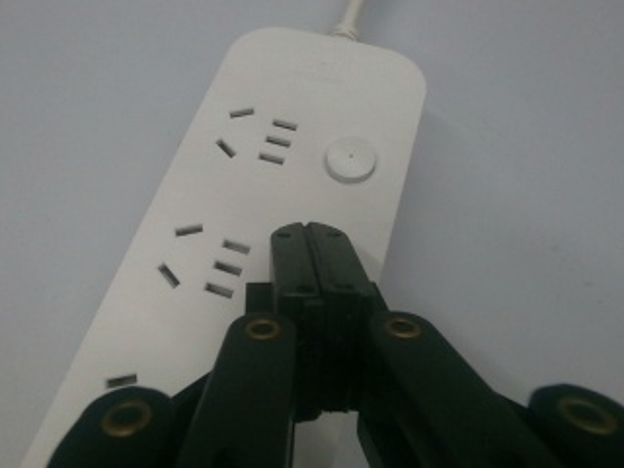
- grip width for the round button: 1.4 cm
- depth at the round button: 12.1 cm
